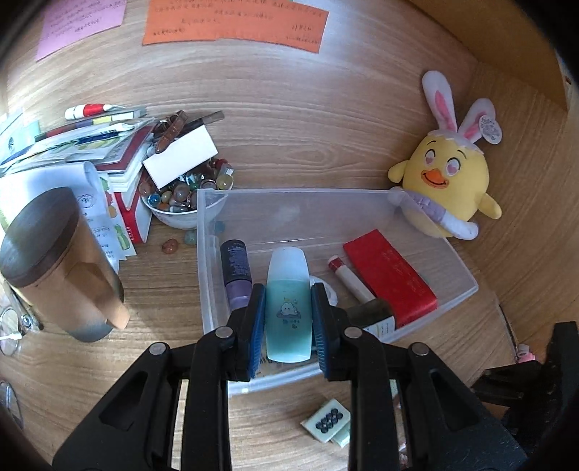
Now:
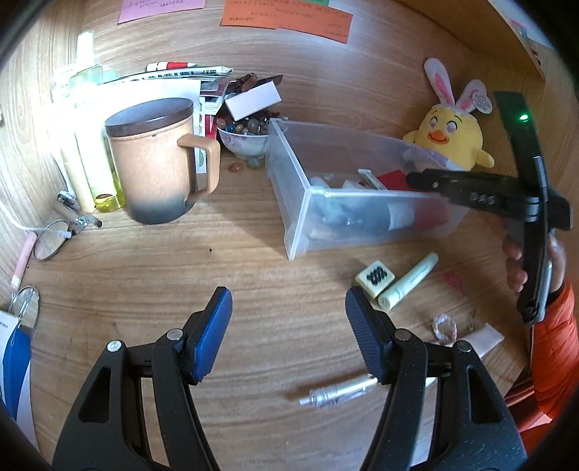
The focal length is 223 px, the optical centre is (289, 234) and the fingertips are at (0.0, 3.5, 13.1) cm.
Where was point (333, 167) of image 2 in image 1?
[286, 239]
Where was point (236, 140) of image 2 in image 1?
[162, 216]
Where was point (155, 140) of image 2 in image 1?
[40, 288]
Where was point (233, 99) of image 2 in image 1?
[152, 159]
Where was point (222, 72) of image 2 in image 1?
[128, 127]
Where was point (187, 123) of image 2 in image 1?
[67, 254]
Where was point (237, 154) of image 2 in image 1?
[171, 226]
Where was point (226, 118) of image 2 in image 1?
[150, 183]
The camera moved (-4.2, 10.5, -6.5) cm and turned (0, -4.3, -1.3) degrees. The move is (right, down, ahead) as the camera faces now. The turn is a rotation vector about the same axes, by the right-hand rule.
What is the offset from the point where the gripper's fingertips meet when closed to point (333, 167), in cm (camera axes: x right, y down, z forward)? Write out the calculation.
Match in image 1: (286, 239)
Lens distortion: small
With the camera's turn undone = (286, 239) rotated by (0, 4.3, 1.3) degrees = (303, 239)
Disparity in y = 239 − 167 = 72 px
Pixels from centre = 239 − 234 = 5 px
Depth = (focal length × move down − pixels from centre × move ahead) ÷ disparity = (223 × 10.5 − 5 × (-6.5)) ÷ 72 = (2341.5 − (-32.5)) ÷ 72 = 2374 ÷ 72 = 33.0 cm
Right of the camera ≈ 6.8 cm
Down from the camera ≈ -10.3 cm
From the fingertips = (right, down, depth) − fingertips = (6.8, -10.3, 33.0) − (0.0, 3.5, 13.1) = (6.8, -13.8, 19.9) cm
If I closed now, would that point be between the fingertips? no
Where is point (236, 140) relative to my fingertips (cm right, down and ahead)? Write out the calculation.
Match in image 1: (162, 216)
Lens distortion: too large to triangulate
Depth by eye ≈ 27.3 cm
Right of the camera ≈ -7.2 cm
Down from the camera ≈ -12.6 cm
From the fingertips = (right, down, depth) − fingertips = (-7.2, -12.6, 27.3) − (0.0, 3.5, 13.1) = (-7.2, -16.1, 14.2) cm
If I closed now, would that point be between the fingertips? no
